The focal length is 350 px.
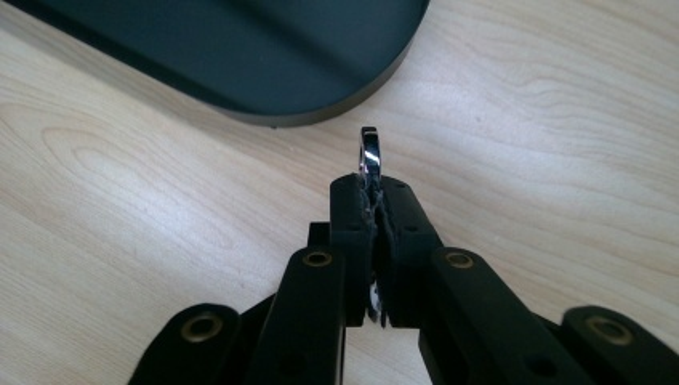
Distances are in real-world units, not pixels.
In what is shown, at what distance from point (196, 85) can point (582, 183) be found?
0.213 metres

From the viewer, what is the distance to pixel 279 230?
0.615 feet

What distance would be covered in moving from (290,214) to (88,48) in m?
0.145

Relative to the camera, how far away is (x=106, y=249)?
0.625 ft

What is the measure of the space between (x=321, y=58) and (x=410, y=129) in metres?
0.061

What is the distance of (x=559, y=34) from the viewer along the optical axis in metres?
0.183

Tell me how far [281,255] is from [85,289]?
0.362 feet

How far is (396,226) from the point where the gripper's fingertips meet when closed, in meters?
0.033

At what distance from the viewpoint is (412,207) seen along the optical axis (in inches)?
3.47

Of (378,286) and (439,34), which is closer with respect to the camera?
(378,286)

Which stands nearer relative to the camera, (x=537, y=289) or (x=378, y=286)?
(x=378, y=286)

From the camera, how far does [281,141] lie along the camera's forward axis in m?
0.188

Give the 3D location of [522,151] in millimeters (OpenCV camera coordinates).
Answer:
(97, -21, 184)

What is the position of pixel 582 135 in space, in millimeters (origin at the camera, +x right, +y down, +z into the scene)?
(129, -30, 183)

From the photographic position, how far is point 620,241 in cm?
18.2

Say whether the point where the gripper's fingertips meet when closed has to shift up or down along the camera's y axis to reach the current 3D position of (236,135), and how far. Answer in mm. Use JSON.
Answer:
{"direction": "up", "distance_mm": 37}

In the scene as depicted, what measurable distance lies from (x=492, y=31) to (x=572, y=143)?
73 mm

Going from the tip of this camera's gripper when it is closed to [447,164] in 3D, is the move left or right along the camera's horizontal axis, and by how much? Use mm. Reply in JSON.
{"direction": "right", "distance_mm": 49}

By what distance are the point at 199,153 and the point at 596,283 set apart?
0.223 metres

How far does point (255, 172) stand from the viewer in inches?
7.41

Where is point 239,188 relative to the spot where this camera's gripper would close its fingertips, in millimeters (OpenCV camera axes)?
(-63, -9, 76)

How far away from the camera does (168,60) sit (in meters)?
0.189

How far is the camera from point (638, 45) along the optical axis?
182 millimetres

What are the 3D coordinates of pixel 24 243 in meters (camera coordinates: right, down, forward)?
(-0.175, 0.028, 0.192)
